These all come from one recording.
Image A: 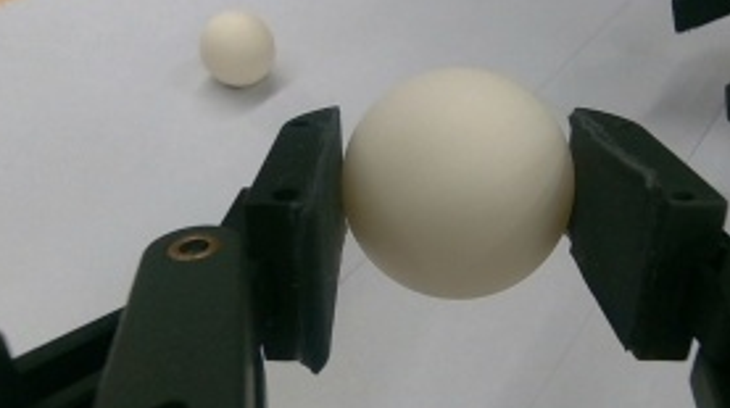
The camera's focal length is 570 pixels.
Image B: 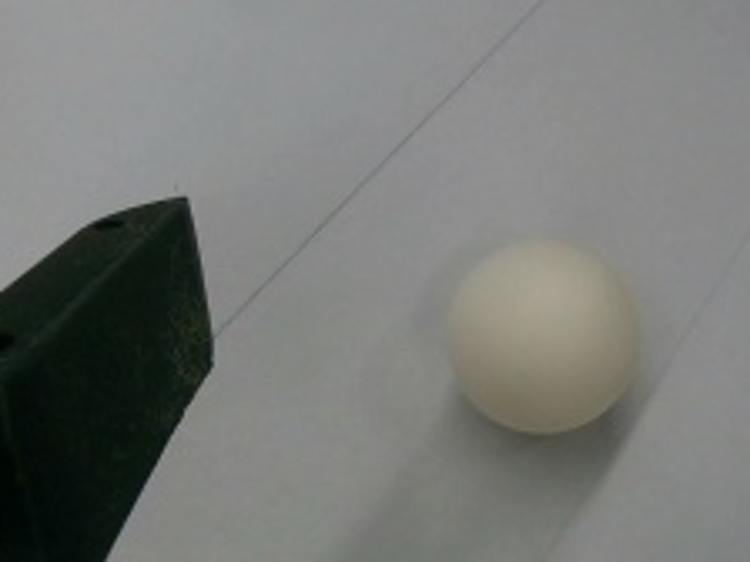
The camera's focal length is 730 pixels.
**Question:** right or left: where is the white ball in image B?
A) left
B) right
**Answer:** B)

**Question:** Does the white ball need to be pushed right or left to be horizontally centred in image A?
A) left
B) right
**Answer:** B)

